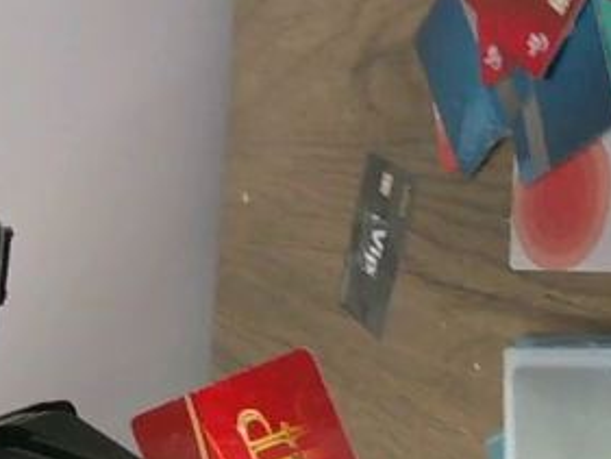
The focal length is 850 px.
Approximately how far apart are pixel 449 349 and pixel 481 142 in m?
0.090

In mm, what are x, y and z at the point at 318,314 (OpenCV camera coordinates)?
(8, 50, 497)

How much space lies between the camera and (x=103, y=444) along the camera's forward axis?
21.9cm

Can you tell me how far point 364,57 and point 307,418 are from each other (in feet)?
1.023

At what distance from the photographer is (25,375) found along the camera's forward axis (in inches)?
26.89

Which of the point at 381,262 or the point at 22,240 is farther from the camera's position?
the point at 22,240

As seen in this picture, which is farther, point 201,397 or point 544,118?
point 544,118

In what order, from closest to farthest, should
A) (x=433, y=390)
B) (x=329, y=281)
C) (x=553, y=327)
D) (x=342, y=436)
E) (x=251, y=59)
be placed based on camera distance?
(x=342, y=436) → (x=553, y=327) → (x=433, y=390) → (x=329, y=281) → (x=251, y=59)

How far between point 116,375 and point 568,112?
0.502 metres

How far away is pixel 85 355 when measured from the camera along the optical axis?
700mm

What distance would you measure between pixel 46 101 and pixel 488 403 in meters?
0.456

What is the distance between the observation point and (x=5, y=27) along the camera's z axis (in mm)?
655

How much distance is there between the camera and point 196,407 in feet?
0.629

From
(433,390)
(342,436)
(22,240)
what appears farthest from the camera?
(22,240)

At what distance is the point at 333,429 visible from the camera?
0.178 m

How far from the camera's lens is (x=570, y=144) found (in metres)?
0.308

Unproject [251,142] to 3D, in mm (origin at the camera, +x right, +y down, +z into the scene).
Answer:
(-37, -59, 608)

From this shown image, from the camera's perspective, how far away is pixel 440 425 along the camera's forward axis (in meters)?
0.375

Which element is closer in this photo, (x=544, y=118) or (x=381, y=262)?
(x=544, y=118)

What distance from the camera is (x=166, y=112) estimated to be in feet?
2.319

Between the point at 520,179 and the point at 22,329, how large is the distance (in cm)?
47.3

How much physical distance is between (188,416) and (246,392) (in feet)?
0.056

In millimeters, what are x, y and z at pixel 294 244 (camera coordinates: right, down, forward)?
(-6, 10, 532)
